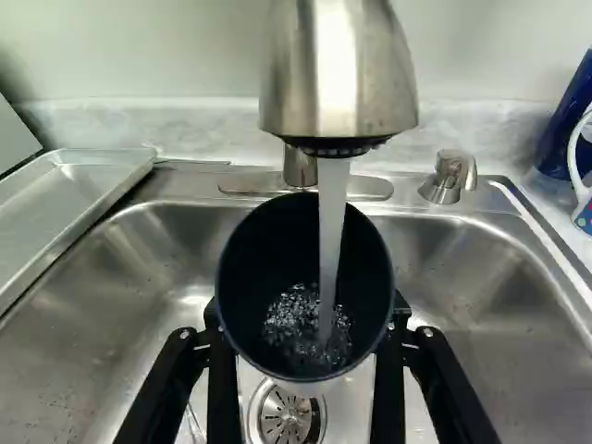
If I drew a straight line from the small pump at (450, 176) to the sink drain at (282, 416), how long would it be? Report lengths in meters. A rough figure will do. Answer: The vector from the small pump at (450, 176) to the sink drain at (282, 416) has a length of 0.40 meters.
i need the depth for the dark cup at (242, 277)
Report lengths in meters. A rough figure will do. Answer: The distance from the camera to the dark cup at (242, 277) comes out to 0.13 meters.
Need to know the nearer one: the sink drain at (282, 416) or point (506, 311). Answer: Weighing the sink drain at (282, 416) against point (506, 311) for camera distance, the nearer is point (506, 311).
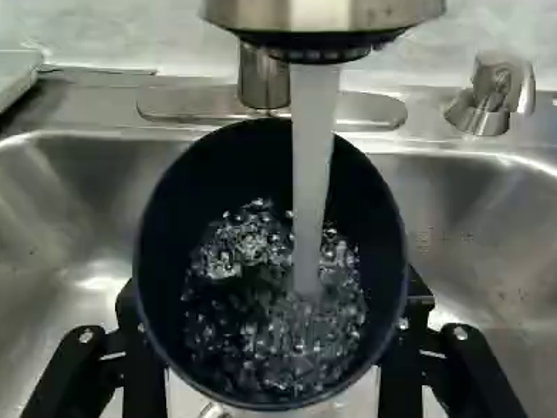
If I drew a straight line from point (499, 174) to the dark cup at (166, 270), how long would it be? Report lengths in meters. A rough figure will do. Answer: The vector from point (499, 174) to the dark cup at (166, 270) has a length of 0.28 meters.
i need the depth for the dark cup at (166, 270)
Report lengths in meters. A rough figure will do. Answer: The distance from the camera to the dark cup at (166, 270) comes out to 0.13 meters.
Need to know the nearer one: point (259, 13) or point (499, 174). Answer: Weighing point (259, 13) against point (499, 174) for camera distance, the nearer is point (259, 13).
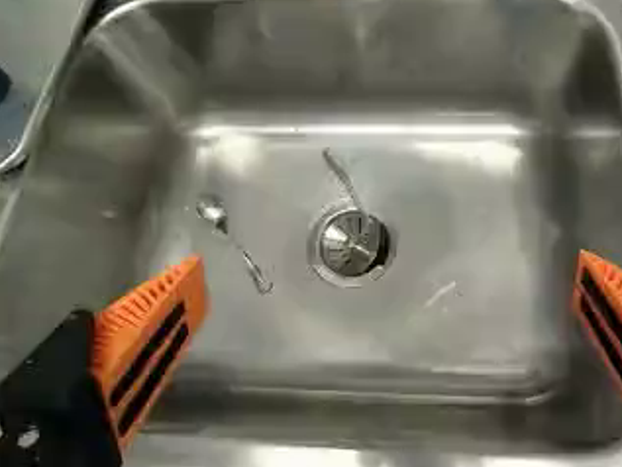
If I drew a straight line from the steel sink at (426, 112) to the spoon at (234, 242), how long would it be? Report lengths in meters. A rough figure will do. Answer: The vector from the steel sink at (426, 112) to the spoon at (234, 242) has a length of 0.30 meters.
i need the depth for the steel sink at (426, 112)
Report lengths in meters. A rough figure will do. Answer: The distance from the camera to the steel sink at (426, 112) comes out to 0.59 meters.
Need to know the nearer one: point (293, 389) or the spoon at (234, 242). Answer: Weighing point (293, 389) against the spoon at (234, 242) for camera distance, the nearer is point (293, 389).
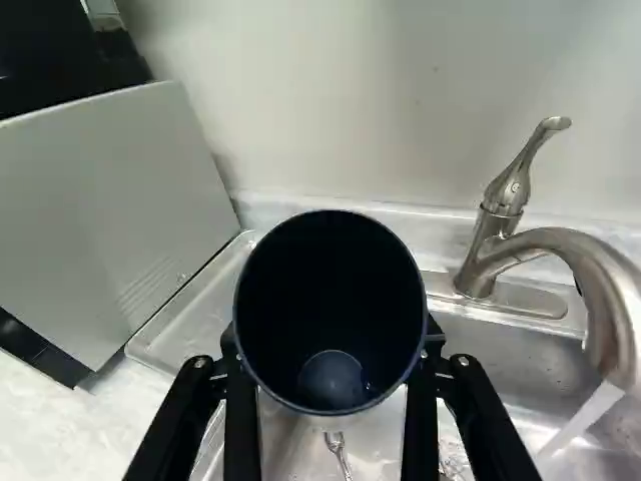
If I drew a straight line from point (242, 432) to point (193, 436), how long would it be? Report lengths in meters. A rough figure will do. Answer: The vector from point (242, 432) to point (193, 436) has a length of 0.03 meters.
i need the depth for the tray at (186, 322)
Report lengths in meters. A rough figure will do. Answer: The distance from the camera to the tray at (186, 322) comes out to 0.41 meters.
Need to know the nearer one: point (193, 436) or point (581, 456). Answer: Weighing point (193, 436) against point (581, 456) for camera distance, the nearer is point (193, 436).
